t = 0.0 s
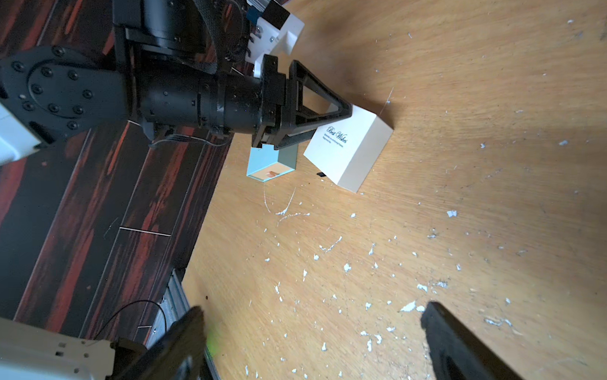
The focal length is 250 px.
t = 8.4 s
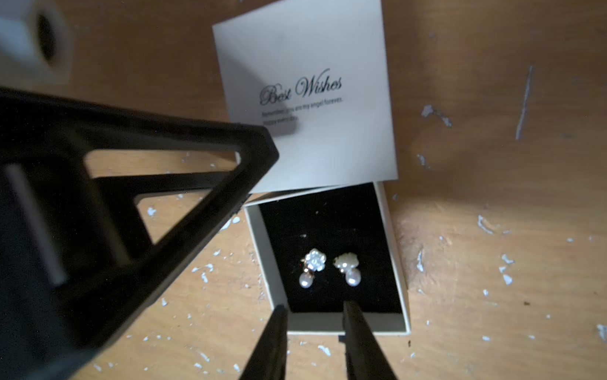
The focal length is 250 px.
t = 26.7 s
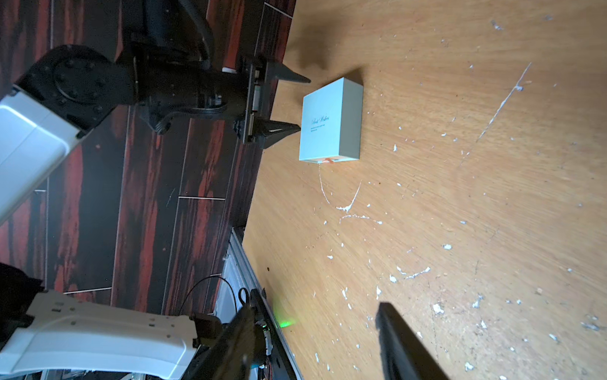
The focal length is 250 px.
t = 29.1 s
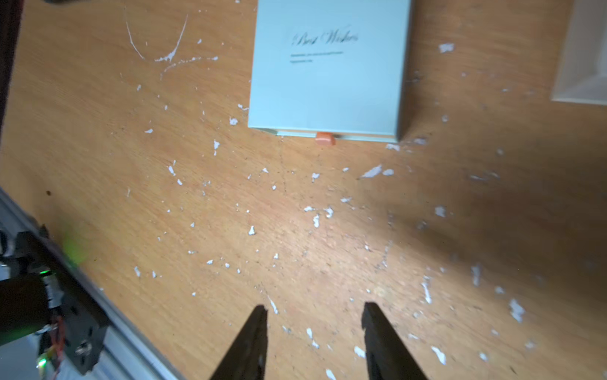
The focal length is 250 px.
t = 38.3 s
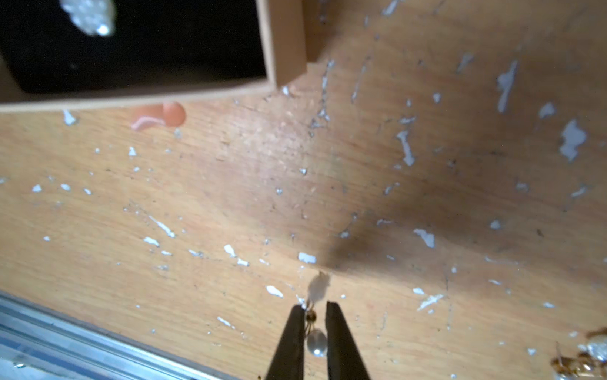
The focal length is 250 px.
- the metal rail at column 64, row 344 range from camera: 204 mm
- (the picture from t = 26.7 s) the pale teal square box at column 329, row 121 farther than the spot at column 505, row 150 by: 132 mm
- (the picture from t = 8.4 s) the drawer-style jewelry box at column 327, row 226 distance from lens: 141 mm
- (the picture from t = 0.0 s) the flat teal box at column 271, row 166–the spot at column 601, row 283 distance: 340 mm
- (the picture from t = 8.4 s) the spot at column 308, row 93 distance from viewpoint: 109 mm
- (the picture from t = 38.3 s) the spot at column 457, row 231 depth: 90 mm
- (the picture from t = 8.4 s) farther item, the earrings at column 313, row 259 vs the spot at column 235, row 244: the spot at column 235, row 244
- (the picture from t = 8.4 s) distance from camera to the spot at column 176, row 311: 225 mm
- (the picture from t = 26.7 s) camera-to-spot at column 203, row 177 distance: 619 mm
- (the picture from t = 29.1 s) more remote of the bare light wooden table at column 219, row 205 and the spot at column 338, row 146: the bare light wooden table at column 219, row 205
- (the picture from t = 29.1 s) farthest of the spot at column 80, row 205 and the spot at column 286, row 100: the spot at column 80, row 205
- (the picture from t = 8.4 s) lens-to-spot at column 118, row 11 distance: 175 mm
